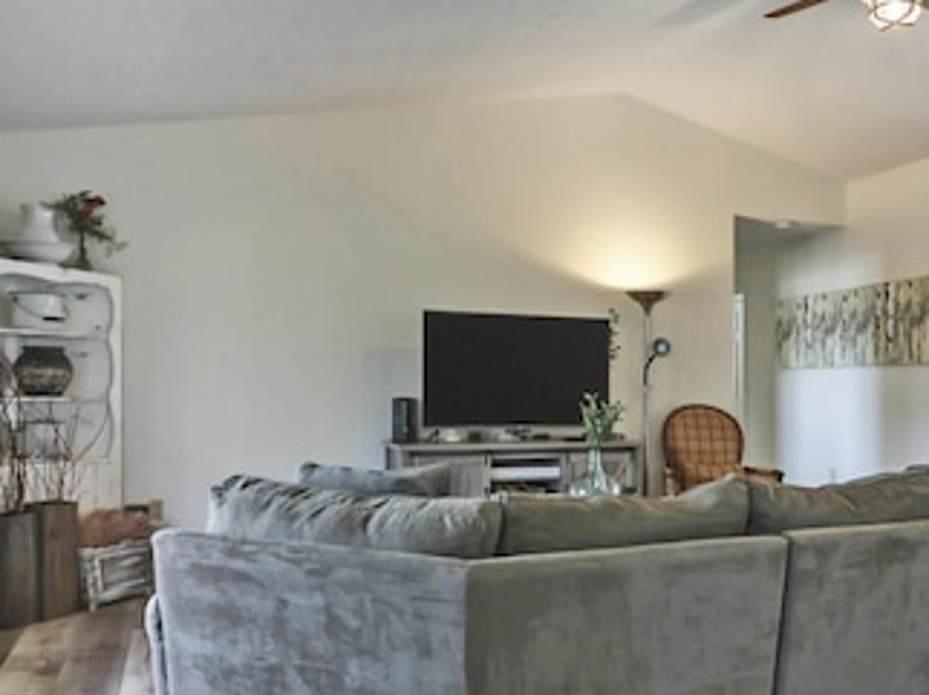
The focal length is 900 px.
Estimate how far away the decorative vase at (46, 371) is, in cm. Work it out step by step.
Endpoints: (11, 371), (73, 371)
True span ~ 31.8 cm
Span in pixels = 73 - 11 = 62 px
Depth = focal length * true span / span in pixels = 900 * 31.8 / 62 = 461.6 cm
